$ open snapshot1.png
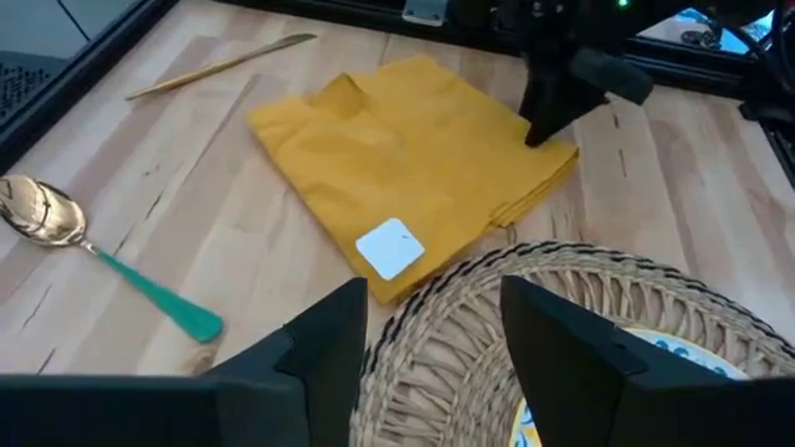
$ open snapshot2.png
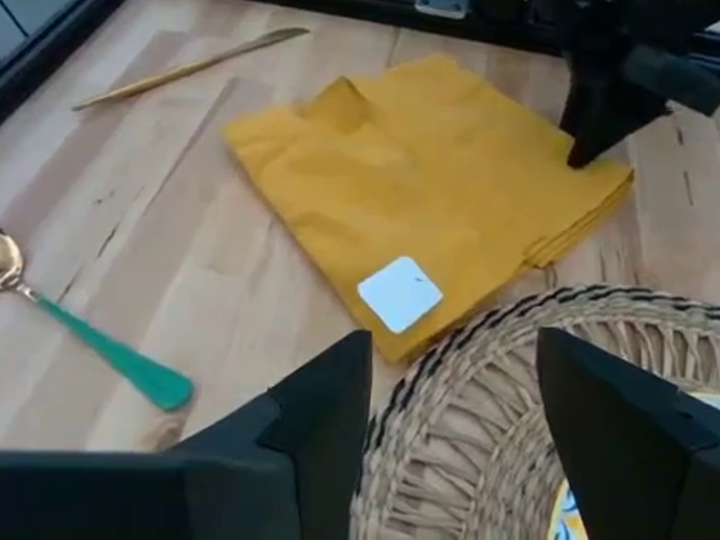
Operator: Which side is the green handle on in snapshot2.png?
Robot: Left.
